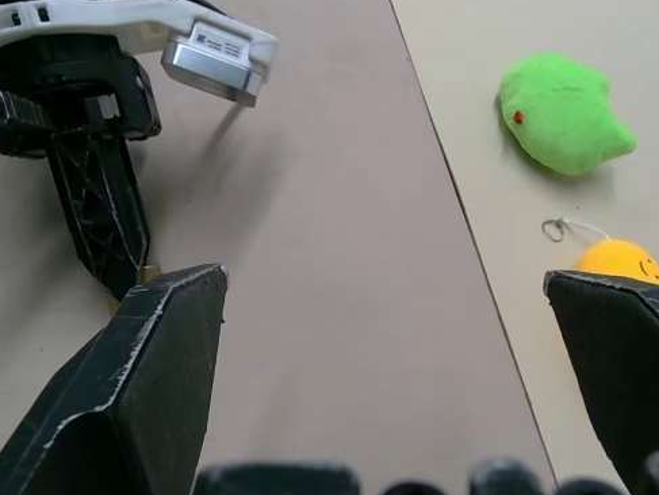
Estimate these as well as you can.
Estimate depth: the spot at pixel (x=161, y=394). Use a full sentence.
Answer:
In this image, the depth of the spot at pixel (x=161, y=394) is roughly 6.9 centimeters.
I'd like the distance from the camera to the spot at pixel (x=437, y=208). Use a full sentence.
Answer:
Looking through the camera, the spot at pixel (x=437, y=208) is about 32.2 centimeters away.
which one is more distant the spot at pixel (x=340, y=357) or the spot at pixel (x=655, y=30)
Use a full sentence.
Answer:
Looking at the spot at pixel (x=340, y=357) and the spot at pixel (x=655, y=30), the one further back is the spot at pixel (x=655, y=30).
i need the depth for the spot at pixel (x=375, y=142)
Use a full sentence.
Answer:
The spot at pixel (x=375, y=142) sits 33.1 centimeters from the camera.
